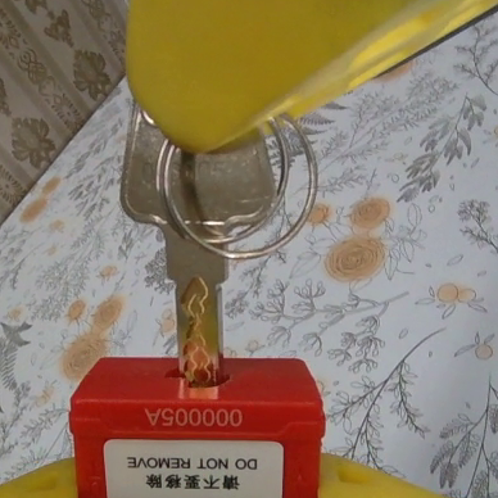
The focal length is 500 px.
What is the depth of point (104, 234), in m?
0.496
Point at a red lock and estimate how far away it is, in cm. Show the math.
Pixel: (198, 479)
Edge pixels: (77, 482), (317, 482)
Size in pixels = 317 − 77 = 240 px
Actual size ≈ 3.7 cm
Depth = focal length × actual size / size in pixels = 500 × 3.7 / 240 = 7.7 cm
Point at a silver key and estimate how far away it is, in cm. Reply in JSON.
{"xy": [223, 190], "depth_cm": 7.3}
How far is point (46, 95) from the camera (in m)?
0.678
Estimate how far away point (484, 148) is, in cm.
33.9
